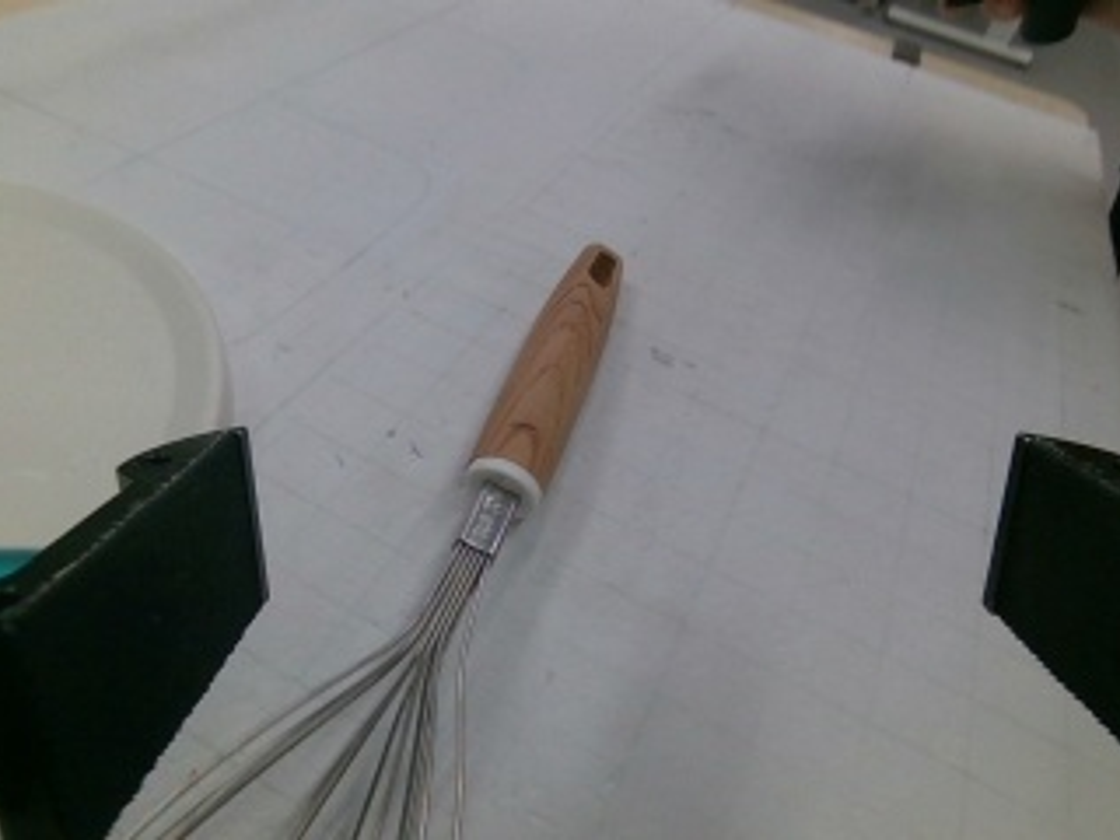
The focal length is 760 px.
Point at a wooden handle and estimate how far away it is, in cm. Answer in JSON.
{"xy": [554, 369], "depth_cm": 21.6}
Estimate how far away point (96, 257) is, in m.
0.231
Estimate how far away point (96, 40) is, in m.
0.345
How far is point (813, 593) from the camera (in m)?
0.204
